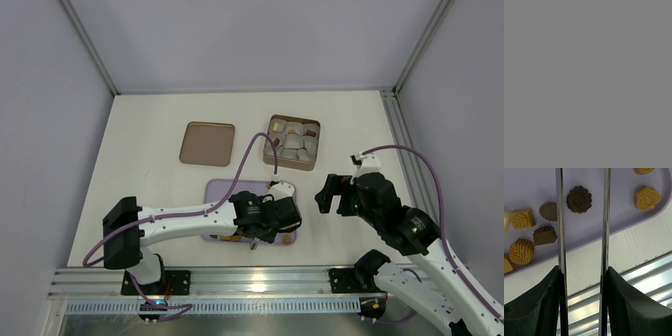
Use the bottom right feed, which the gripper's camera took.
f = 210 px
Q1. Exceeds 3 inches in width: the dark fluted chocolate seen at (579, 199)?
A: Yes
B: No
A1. B

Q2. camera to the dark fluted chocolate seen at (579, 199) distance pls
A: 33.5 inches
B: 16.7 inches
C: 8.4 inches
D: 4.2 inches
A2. C

